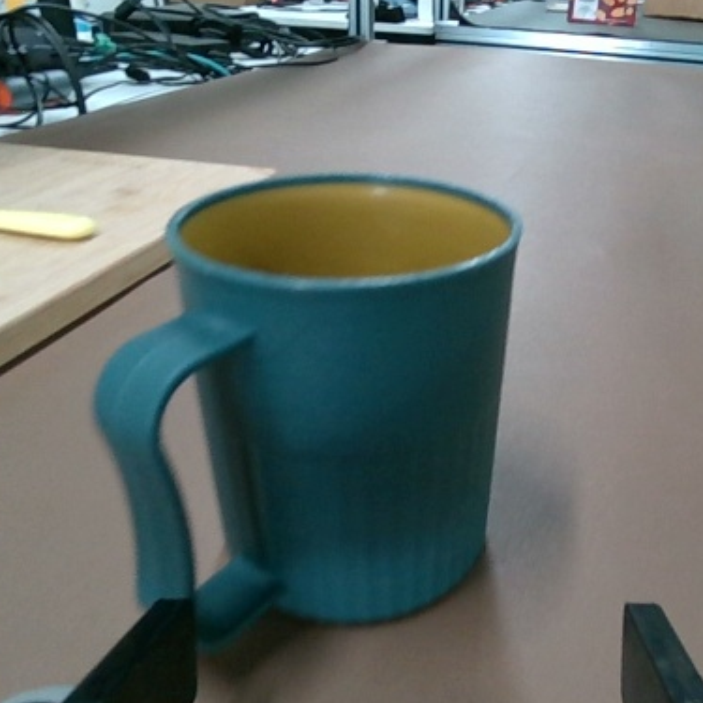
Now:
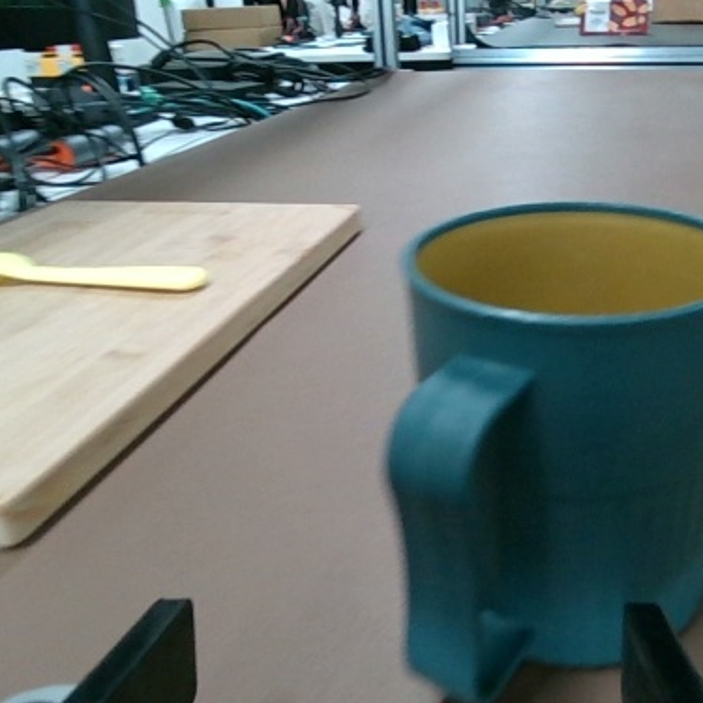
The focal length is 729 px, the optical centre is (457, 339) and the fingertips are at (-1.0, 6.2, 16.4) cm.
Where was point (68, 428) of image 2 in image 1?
out of view
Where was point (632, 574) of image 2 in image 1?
[372, 536]
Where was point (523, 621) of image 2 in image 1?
[275, 573]
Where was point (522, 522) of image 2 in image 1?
[260, 476]
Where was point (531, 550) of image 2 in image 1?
[271, 504]
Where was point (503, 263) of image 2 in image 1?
[283, 230]
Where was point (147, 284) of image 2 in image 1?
[32, 229]
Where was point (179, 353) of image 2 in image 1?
[41, 299]
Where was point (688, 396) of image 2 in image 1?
[419, 363]
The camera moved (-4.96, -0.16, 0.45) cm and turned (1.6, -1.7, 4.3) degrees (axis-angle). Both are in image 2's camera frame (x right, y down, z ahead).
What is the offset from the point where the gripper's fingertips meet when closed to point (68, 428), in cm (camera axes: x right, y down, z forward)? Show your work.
Same point in image 1: out of view, so can't triangulate
Depth ≈ 24.9 cm
Right of the camera = (x - centre x) * depth / focal length = (68 - 457) * 24.9 / 729 = -13.3 cm
Down from the camera = (y - centre y) * depth / focal length = (428 - 339) * 24.9 / 729 = 3.0 cm
Offset = (right, down, depth) - fingertips = (-13.3, 3.0, 24.9) - (-1.0, 6.2, 16.4) = (-12.3, -3.2, 8.5) cm
Between the fingers? no
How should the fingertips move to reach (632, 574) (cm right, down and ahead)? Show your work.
Same point in image 1: (372, 536)
Lens distortion: small
Without the rotation = (372, 536) rotated by (-1.6, 1.7, -4.3) degrees = (409, 562)
Shift in x = 409 - 632 = -223 px
Pixels from centre = 409 - 457 = -48 px
Depth = (focal length * move right - pixels from centre * move ahead) / shift = (729 * (-4.96) - (-48) * 0.45) / (-223) = (-3615.84 - (-21.6)) / (-223) = -3594.24 / (-223) = 16.1 cm
Right of the camera = (x - centre x) * depth / focal length = (632 - 457) * 16.1 / 729 = 3.9 cm
Down from the camera = (y - centre y) * depth / focal length = (574 - 339) * 16.1 / 729 = 5.2 cm
Offset = (right, down, depth) - fingertips = (3.9, 5.2, 16.1) - (-1.0, 6.2, 16.4) = (4.9, -1.0, -0.3) cm
Between the fingers? maybe
